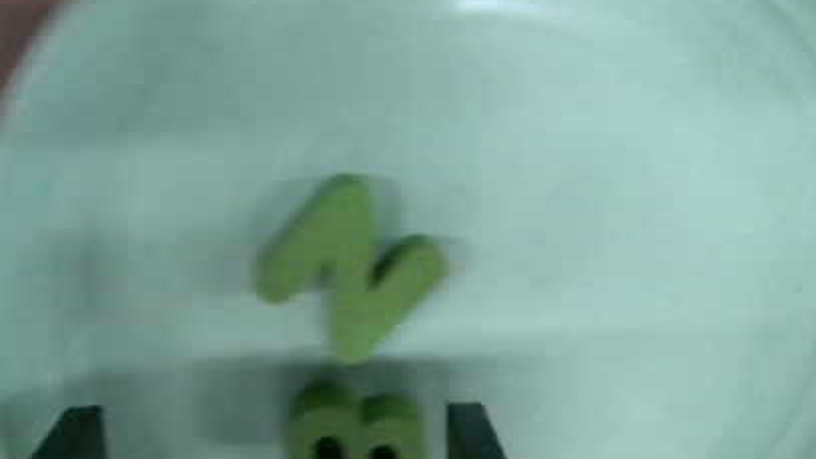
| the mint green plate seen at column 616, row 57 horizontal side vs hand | right |
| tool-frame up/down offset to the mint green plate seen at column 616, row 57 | 7.9 cm up |
